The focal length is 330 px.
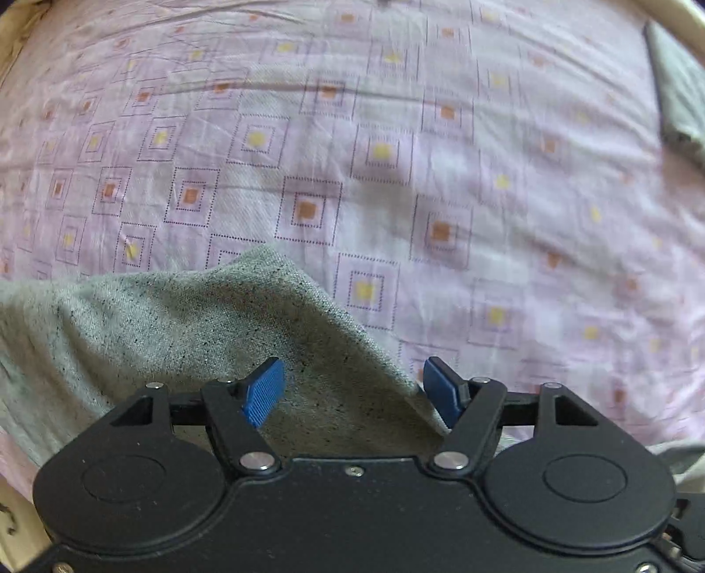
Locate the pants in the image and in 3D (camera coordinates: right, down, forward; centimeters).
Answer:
(176, 326), at (-9.3, 2.0, 15.3)

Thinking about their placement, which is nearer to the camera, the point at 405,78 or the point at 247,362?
the point at 247,362

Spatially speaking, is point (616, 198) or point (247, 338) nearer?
point (247, 338)

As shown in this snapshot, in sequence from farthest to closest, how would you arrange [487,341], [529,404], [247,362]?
1. [487,341]
2. [247,362]
3. [529,404]

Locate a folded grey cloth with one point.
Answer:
(679, 88)

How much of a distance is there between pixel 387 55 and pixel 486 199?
13.1cm

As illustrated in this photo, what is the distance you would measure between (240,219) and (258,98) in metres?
0.091

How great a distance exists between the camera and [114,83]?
0.660 feet

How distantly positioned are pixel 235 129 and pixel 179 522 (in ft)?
0.726

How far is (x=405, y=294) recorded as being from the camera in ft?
0.623

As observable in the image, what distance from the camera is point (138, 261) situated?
19.1 cm

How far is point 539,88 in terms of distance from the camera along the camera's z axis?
0.647 feet

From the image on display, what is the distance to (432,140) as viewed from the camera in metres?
0.194

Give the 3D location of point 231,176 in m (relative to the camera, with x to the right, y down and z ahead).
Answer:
(-0.080, -0.073, 0.194)

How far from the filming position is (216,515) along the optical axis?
0.046 metres

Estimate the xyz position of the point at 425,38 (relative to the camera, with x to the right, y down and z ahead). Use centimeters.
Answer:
(5.5, -19.7, 19.9)

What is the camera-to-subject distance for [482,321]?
7.41 inches

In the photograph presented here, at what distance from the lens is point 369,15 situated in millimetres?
201

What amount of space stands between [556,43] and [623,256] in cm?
20.9
